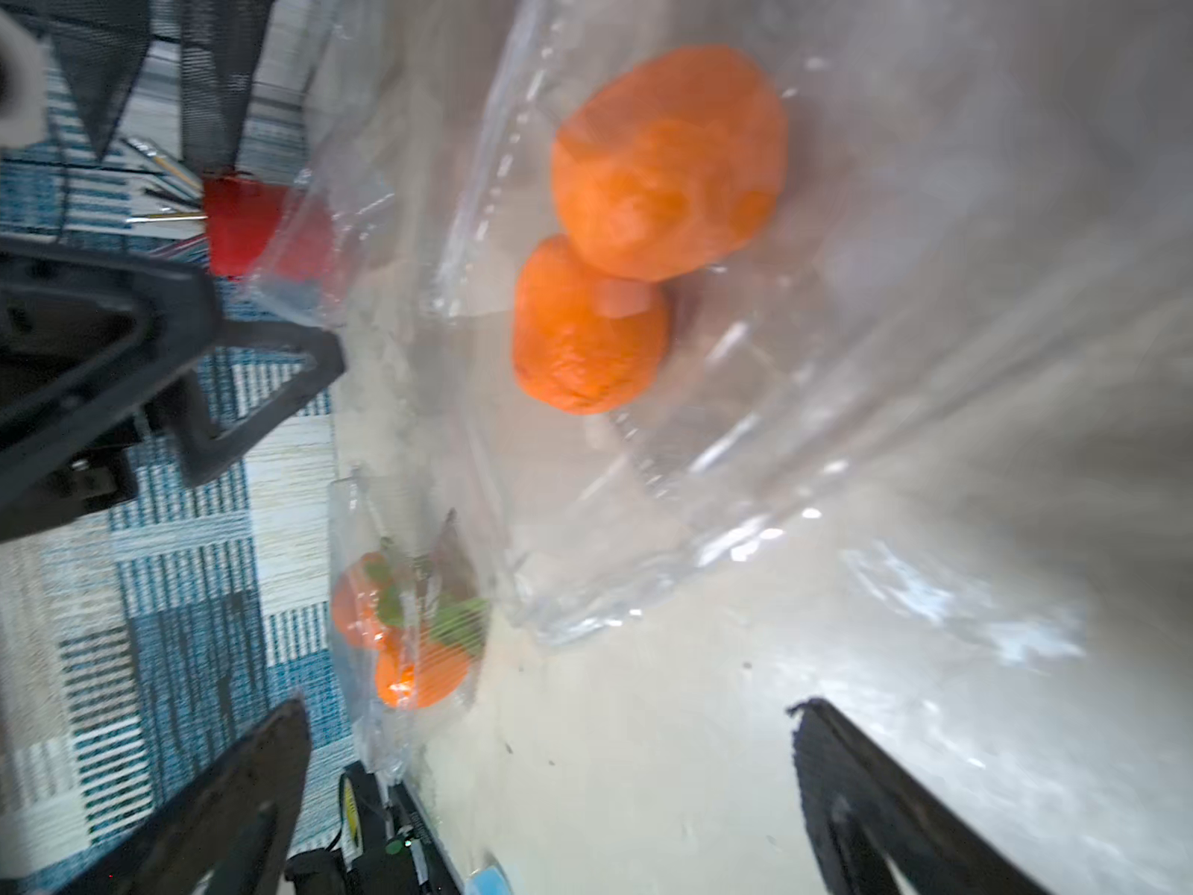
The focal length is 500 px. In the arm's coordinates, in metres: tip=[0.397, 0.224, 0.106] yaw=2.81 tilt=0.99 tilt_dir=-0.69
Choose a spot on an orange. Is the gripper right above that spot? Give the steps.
Orange: pixel (588, 321)
Where the gripper would land: (820, 598)
Offset right in the image ~ -0.055 m
Offset up in the image ~ 0.075 m
Image right, in the arm's axes = (cos(yaw), sin(yaw)) = (cos(2.81), sin(2.81)) = (-0.946, 0.326)
Image up, in the arm's axes = (-sin(yaw), cos(yaw)) = (-0.326, -0.946)
Move = offset right * image right + offset up * image up = -0.055 * (-0.946, 0.326) + 0.075 * (-0.326, -0.946) = (0.028, -0.089) m
New position = tip + move = (0.397, 0.224) + (0.028, -0.089) = (0.425, 0.135) m
Length of the move = sqrt(0.028**2 + (-0.089)**2) = 0.093 m
Lined up (within 0.02 m)? 0.093 >= 0.02, so no
